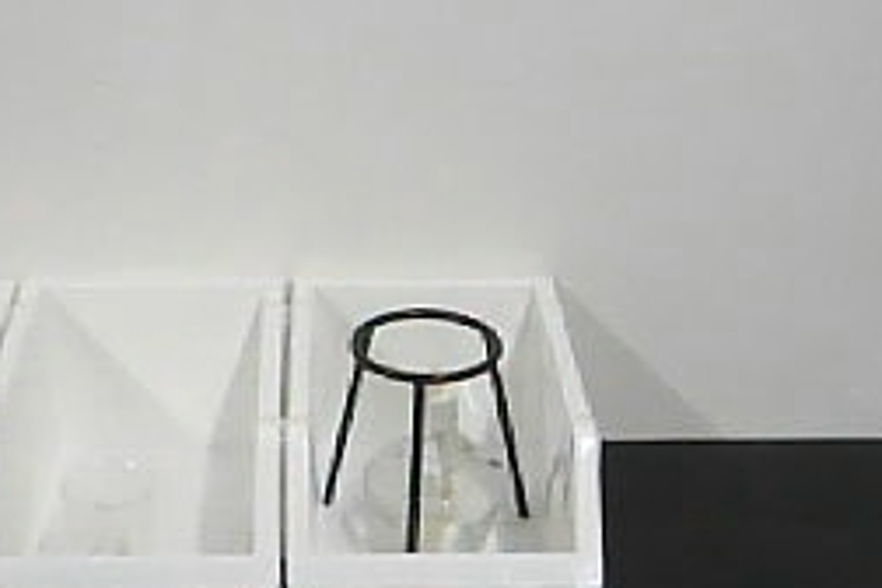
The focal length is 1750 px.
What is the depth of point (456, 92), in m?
0.97
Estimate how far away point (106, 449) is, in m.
1.04
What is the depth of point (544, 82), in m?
0.97
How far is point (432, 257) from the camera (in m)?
1.01
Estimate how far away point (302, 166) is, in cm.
98.8
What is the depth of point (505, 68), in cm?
96.4
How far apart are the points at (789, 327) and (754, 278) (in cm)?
4.1
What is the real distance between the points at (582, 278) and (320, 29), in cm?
21.0
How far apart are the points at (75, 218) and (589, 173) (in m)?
0.29
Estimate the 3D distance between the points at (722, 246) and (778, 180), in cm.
4.9
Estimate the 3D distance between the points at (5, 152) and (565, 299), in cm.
33.1
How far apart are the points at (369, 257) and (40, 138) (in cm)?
19.8
